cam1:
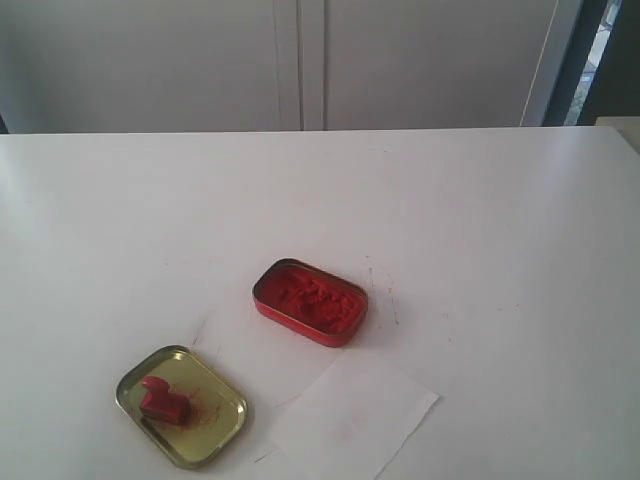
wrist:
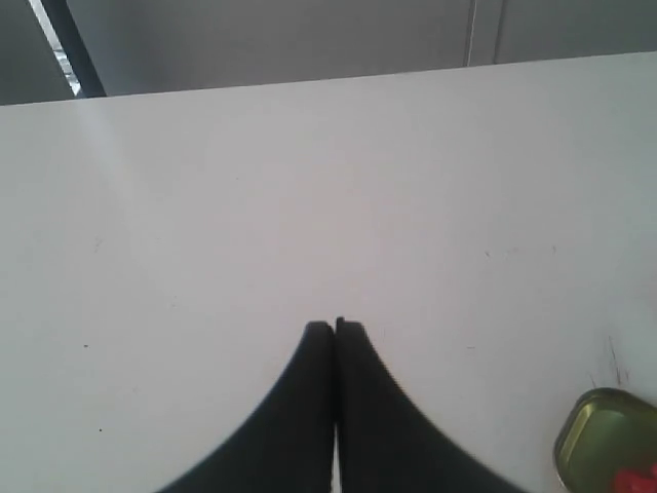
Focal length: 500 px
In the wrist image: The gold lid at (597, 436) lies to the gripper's right.
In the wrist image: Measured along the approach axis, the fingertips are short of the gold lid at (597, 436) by 15 cm.
